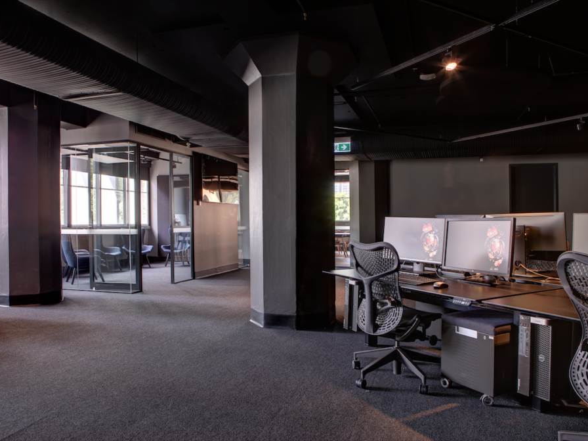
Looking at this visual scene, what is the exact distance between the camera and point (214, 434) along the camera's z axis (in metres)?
2.26

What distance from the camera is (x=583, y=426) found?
88.8 inches

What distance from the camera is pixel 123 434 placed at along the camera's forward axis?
7.48ft

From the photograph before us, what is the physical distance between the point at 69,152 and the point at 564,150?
9.77 m

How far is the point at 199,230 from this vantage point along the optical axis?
8.12 meters

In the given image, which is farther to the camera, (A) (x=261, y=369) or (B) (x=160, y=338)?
(B) (x=160, y=338)

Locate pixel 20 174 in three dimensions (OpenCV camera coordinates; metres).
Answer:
(-4.07, -0.68, 5.66)

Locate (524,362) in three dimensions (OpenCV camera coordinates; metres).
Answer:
(1.52, 0.94, 2.43)

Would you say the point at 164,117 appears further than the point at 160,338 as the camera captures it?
Yes

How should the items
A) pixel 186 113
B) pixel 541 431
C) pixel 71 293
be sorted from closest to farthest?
pixel 541 431
pixel 186 113
pixel 71 293

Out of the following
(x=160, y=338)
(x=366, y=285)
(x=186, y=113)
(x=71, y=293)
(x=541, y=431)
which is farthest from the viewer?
(x=71, y=293)

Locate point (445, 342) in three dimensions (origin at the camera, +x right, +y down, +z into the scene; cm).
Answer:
(119, 96, 289)

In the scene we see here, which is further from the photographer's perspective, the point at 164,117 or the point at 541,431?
the point at 164,117

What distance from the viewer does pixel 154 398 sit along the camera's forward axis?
8.96 ft

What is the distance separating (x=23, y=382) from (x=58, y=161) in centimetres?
409

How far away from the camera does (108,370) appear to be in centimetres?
326

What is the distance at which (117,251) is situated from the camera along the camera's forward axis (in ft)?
22.5

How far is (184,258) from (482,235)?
27.8ft

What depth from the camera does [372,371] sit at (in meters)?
3.17

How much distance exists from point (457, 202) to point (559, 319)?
23.8 ft

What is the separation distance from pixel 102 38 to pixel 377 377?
4.78m

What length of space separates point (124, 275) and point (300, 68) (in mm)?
4863

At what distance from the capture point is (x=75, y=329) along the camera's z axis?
14.8ft
